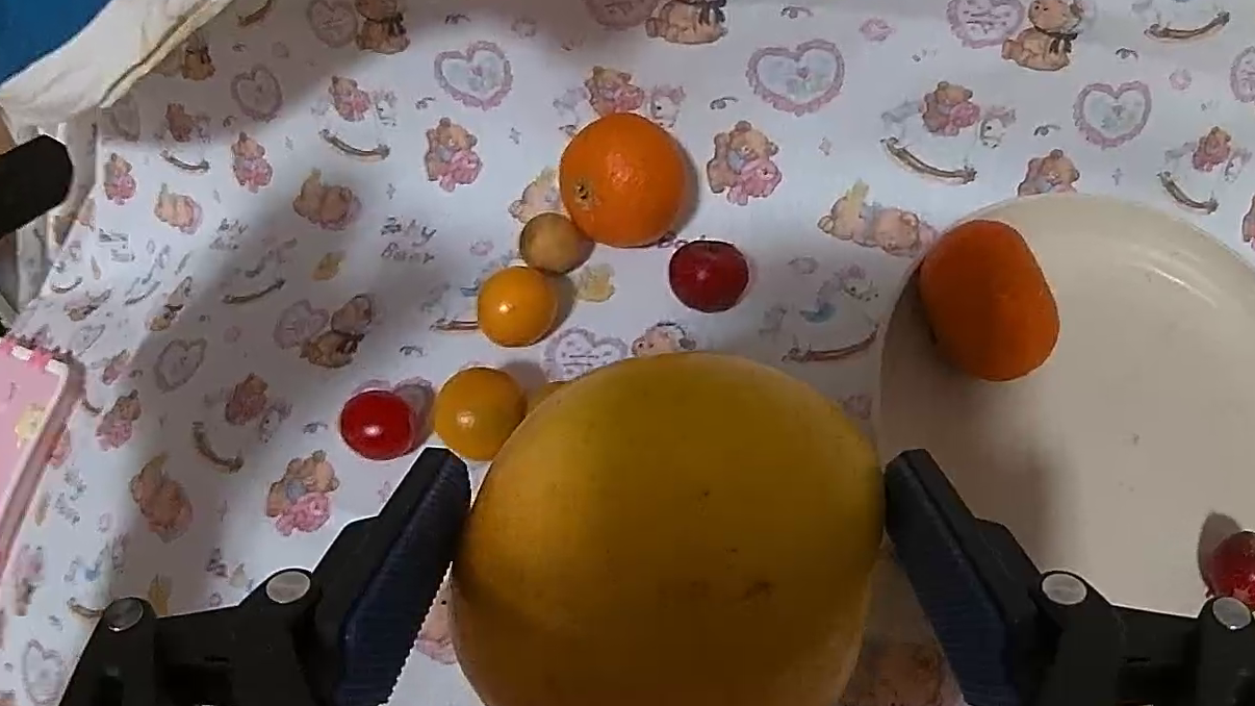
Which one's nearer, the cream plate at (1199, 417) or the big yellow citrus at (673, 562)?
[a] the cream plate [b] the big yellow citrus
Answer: b
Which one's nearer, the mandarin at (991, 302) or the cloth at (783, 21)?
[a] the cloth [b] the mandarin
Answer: b
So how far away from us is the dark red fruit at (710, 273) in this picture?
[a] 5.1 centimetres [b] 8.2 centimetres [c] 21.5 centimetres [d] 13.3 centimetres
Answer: c
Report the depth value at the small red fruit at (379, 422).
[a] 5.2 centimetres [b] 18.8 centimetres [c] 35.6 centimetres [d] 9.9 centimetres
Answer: b
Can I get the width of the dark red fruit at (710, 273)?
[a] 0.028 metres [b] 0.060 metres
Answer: a
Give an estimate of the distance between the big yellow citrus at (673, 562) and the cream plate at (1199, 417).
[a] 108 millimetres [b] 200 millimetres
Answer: b
